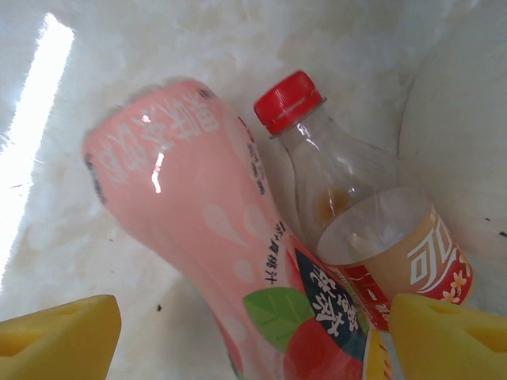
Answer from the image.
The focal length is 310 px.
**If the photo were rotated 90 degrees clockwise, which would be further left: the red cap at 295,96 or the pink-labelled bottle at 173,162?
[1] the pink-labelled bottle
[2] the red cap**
1

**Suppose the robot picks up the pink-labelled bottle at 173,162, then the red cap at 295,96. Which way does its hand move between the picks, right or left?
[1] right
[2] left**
1

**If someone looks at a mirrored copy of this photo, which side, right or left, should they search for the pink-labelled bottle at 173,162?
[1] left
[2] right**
2

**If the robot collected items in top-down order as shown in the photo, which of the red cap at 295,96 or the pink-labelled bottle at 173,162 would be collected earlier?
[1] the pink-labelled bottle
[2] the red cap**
2

